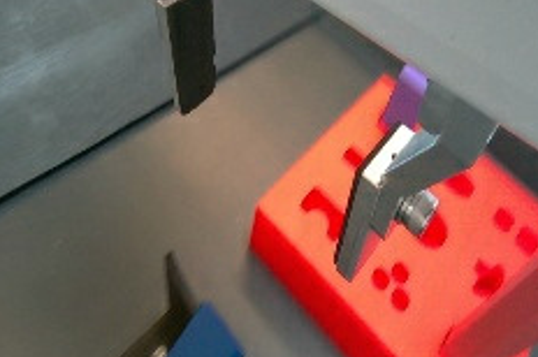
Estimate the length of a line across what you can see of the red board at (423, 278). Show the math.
True size ≈ 24.4 cm
Opposite edges: (347, 356), (517, 185)
Size in the image = √((517 − 347)² + (356 − 185)²) = 241 px
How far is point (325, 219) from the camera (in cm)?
32.9
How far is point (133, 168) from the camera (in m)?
0.39
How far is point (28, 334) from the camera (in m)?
0.29
